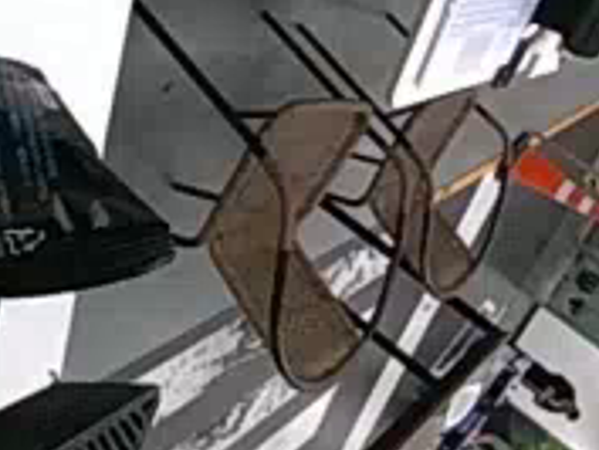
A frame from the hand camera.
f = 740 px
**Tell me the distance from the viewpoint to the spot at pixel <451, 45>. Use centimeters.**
Somewhere near 117.0 cm.

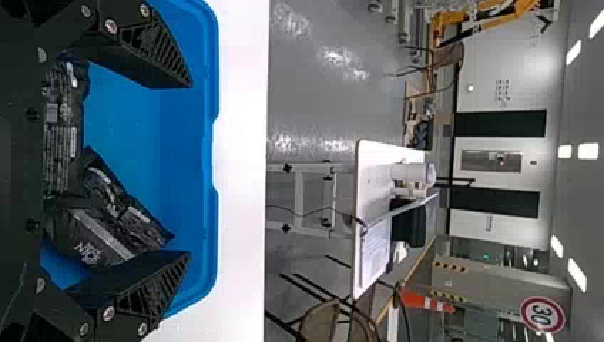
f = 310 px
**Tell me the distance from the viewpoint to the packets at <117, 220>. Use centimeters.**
Somewhere near 29.3 cm.

